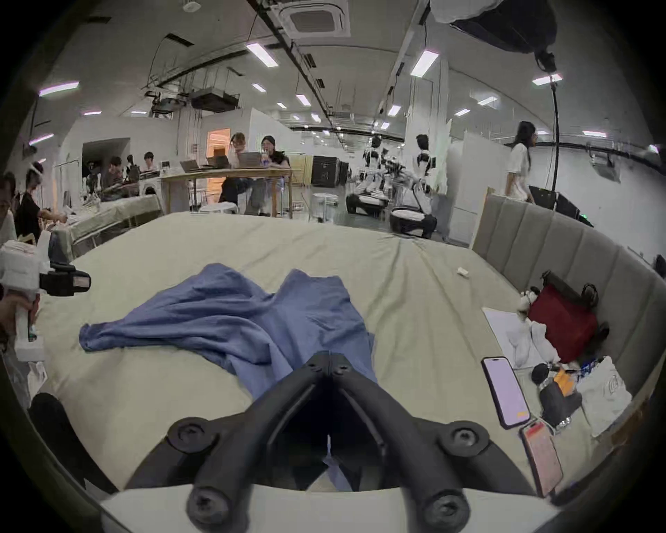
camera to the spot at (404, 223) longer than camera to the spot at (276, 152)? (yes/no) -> yes
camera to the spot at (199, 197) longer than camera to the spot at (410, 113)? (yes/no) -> no
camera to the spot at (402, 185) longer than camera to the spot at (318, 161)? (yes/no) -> no
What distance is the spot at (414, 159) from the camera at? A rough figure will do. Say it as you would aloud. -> eight feet
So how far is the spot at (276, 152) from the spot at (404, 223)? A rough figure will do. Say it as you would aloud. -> seven feet
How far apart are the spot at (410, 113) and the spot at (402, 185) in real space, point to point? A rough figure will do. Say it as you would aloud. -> eleven feet
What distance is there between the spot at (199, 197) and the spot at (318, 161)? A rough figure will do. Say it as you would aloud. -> nineteen feet
